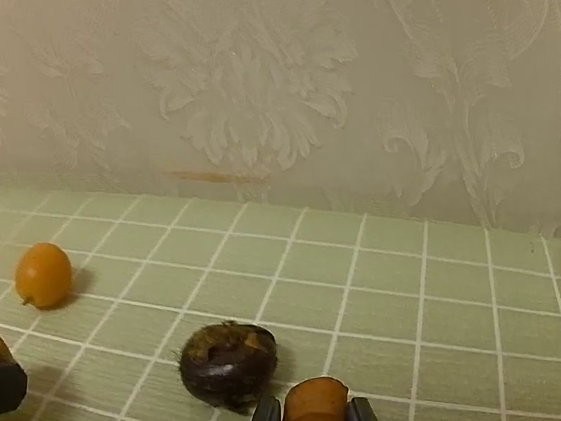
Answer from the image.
**Question:** Which is at less depth: the dark brown fruit near (227, 361) or the small orange near (43, 273)?
**Answer:** dark brown fruit

**Question:** Ignore everything else; how wide is the dark brown fruit near (227, 361)? Report lengths in centimeters. Leave out the unit.
**Answer:** 3.8

